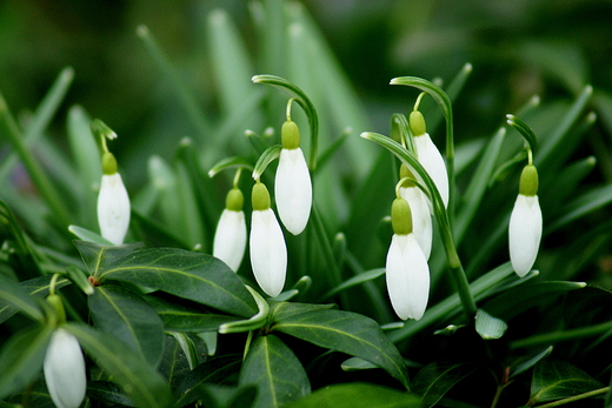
Estimate the distance from the camera to the pointed leaf at (346, 338). Tell me briefly.

17.7 centimetres, roughly.

Estimate the distance from the camera to the snowdrop flower at (406, 266). Tell me briefly.

18.1 centimetres, roughly.

Estimate the distance from the camera to the white petal at (293, 191). Tell me briefly.

18.8 centimetres, roughly.

